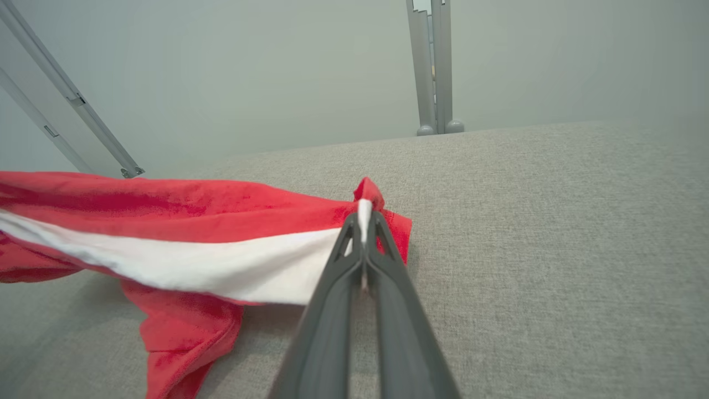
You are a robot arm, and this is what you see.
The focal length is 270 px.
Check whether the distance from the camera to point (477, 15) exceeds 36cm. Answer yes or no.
yes
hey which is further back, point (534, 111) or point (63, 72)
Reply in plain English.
It would be point (63, 72).
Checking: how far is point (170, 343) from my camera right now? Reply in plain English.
Maybe 15.5cm.
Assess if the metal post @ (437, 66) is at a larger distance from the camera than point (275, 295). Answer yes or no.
yes
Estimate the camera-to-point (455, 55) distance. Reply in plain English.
Approximately 54.3cm.
